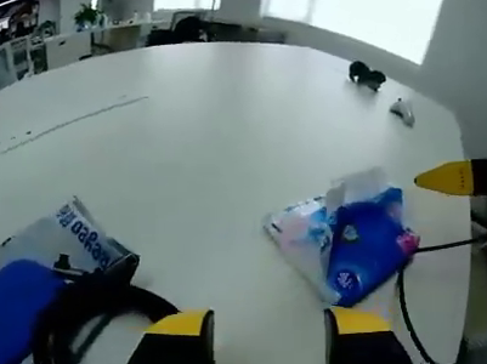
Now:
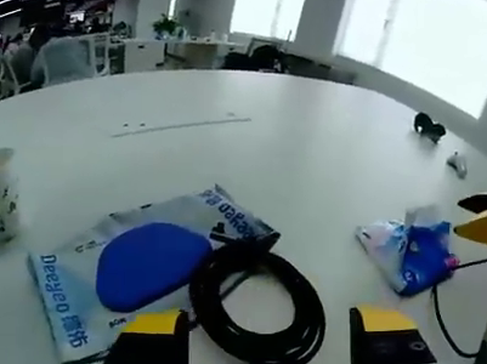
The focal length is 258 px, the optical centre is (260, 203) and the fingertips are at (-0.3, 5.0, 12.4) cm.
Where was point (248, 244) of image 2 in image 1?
[96, 280]
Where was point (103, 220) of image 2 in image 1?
out of view
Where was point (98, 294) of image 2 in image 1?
out of view
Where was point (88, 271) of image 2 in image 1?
out of view
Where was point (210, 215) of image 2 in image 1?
[65, 240]
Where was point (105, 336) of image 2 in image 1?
out of view
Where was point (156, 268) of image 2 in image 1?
[14, 322]
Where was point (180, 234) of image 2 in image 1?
[36, 272]
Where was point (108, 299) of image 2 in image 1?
out of view
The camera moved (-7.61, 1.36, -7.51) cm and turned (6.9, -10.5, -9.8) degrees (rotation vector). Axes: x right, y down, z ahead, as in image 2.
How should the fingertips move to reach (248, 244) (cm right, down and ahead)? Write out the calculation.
Match in image 1: (96, 280)
Lens distortion: too large to triangulate
Depth by eye ~ 22.1 cm
Right of the camera = (x - centre x) * depth / focal length = (248 - 260) * 22.1 / 258 = -1.0 cm
Down from the camera = (y - centre y) * depth / focal length = (244 - 203) * 22.1 / 258 = 3.5 cm
Offset = (right, down, depth) - fingertips = (-1.0, 3.5, 22.1) - (-0.3, 5.0, 12.4) = (-0.7, -1.5, 9.7) cm
Between the fingers? no
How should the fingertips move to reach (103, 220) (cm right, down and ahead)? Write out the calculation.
Match in image 1: out of view, so can't triangulate
Depth by eye ~ 21.9 cm
Right of the camera ~ -15.4 cm
Down from the camera ~ 1.6 cm
Offset = (right, down, depth) - fingertips = (-15.4, 1.6, 21.9) - (-0.3, 5.0, 12.4) = (-15.1, -3.4, 9.5) cm
Between the fingers? no
